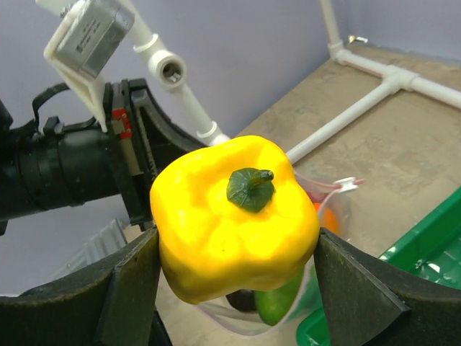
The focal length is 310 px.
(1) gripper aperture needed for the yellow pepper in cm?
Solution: 6.1 cm
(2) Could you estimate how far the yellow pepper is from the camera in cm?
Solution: 11.9 cm
